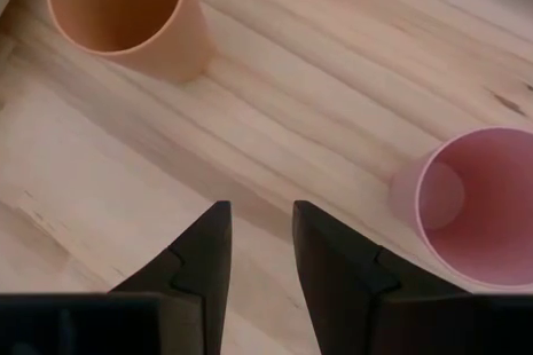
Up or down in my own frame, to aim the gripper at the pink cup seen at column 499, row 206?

It's down.

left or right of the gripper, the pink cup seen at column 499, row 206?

The answer is right.

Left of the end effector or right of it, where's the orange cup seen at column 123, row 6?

I'm going with left.

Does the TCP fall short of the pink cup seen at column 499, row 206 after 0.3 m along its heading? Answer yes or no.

No

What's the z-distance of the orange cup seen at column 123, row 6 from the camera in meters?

Its depth is about 0.270 m.

